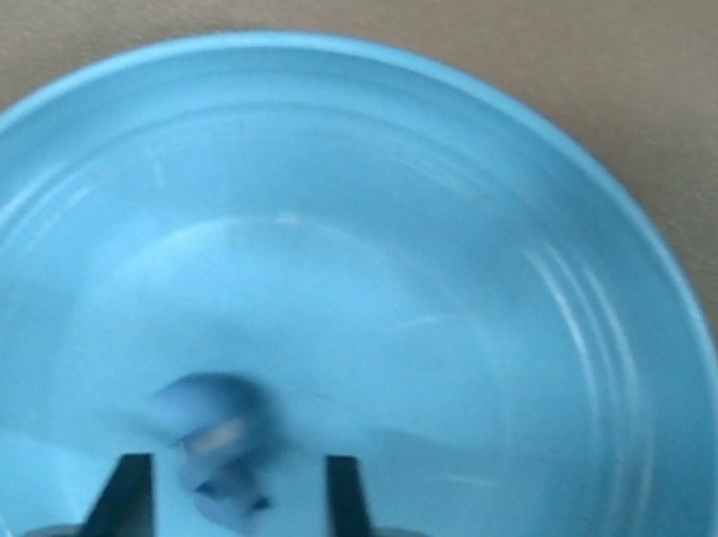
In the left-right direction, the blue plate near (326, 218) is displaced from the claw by 2 cm right.
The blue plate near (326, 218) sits 16 cm from the camera.
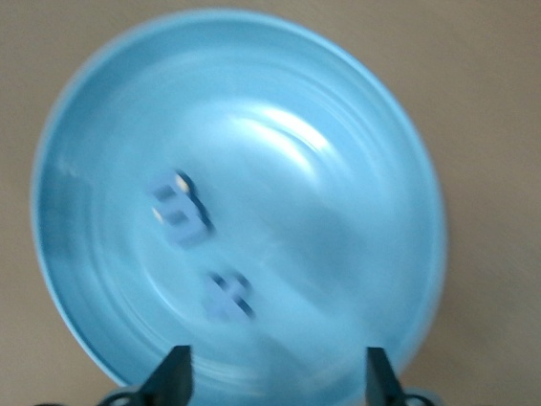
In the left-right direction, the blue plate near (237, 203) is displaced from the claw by 2 cm left.
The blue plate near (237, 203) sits 19 cm from the camera.
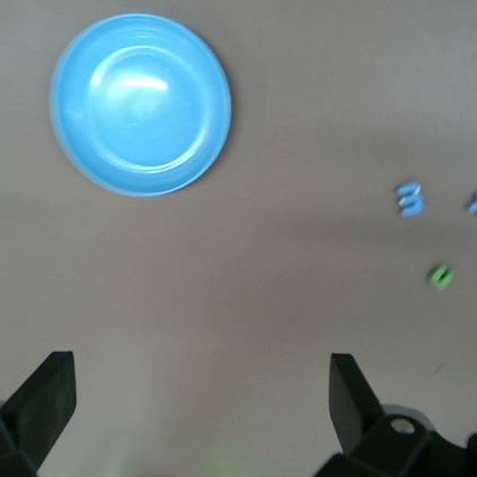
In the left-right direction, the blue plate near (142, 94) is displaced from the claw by 9 cm left.
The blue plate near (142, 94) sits 50 cm from the camera.
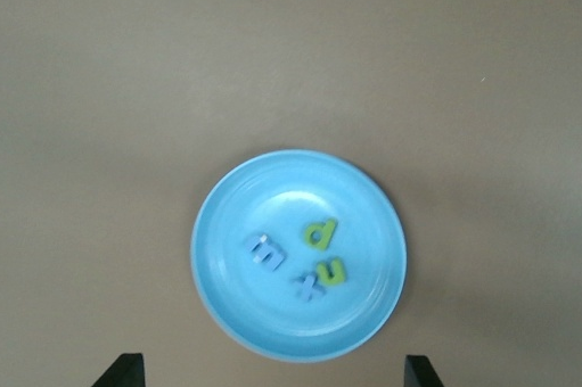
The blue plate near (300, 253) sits 42 cm from the camera.
